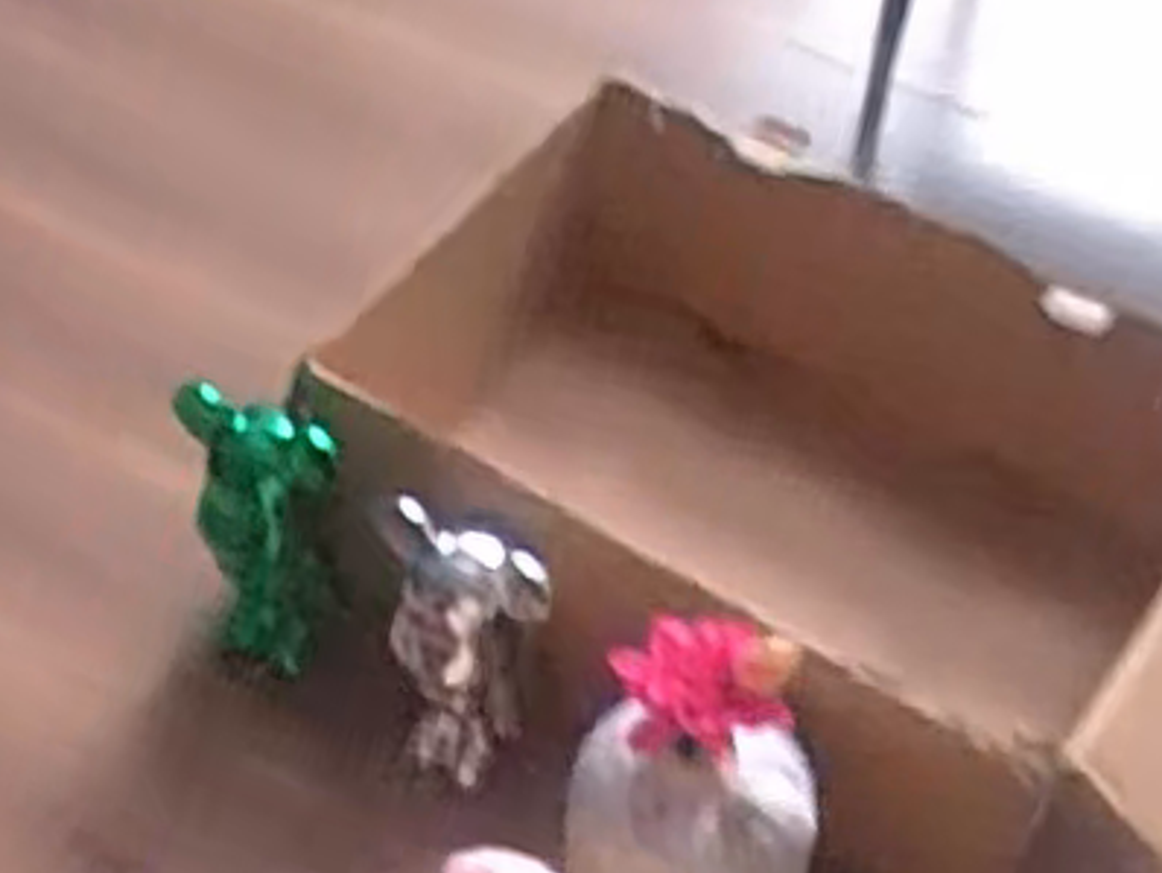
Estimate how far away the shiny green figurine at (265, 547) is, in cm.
144.1
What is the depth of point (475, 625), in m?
1.334
